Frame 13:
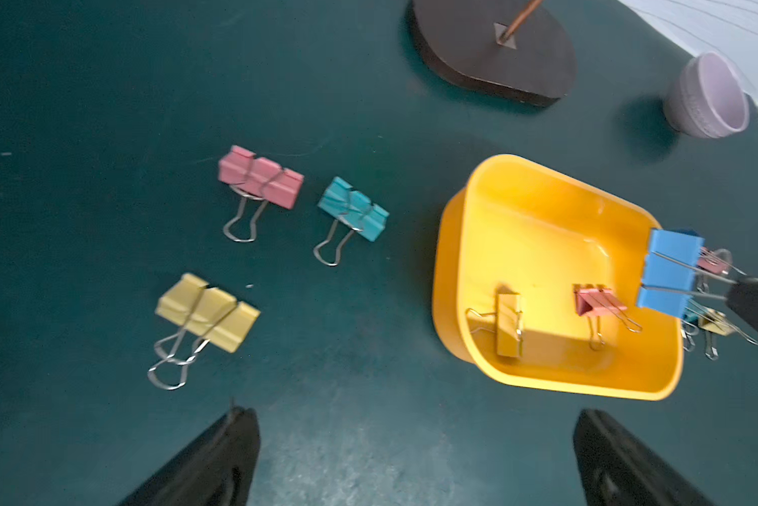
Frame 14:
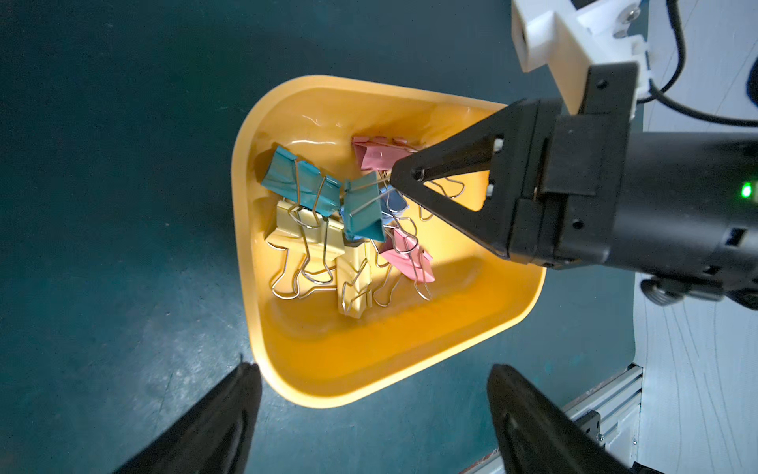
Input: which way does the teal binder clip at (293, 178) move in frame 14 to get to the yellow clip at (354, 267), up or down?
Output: down
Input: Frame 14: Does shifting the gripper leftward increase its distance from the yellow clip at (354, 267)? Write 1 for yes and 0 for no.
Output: 0
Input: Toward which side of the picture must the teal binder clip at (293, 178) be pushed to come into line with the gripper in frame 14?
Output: right
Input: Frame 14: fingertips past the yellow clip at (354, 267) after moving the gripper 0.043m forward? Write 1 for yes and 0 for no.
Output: 0
